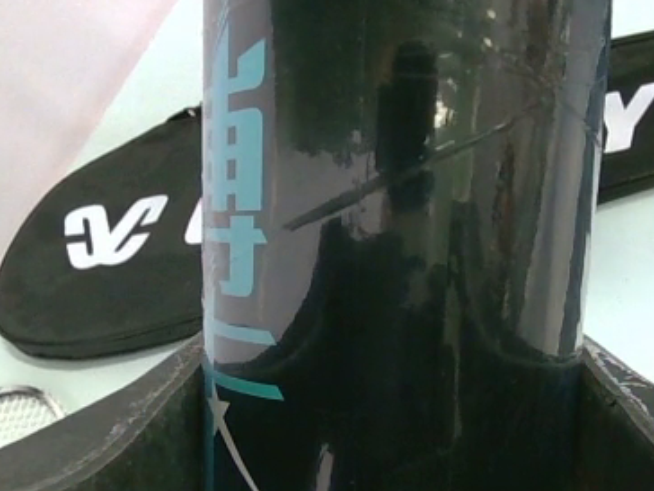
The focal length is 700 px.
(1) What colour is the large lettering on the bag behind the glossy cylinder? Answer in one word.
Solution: White
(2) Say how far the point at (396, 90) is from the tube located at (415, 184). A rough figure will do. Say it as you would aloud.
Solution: Thirteen millimetres.
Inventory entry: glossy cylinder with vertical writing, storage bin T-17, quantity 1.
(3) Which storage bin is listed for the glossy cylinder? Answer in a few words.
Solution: Bin T-17
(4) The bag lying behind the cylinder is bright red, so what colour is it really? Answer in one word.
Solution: Black
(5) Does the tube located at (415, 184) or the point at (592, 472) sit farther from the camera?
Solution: The point at (592, 472).
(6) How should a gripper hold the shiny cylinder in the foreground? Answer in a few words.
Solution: Gently and firmly, without crushing it
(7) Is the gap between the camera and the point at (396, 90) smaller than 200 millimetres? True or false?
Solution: True.
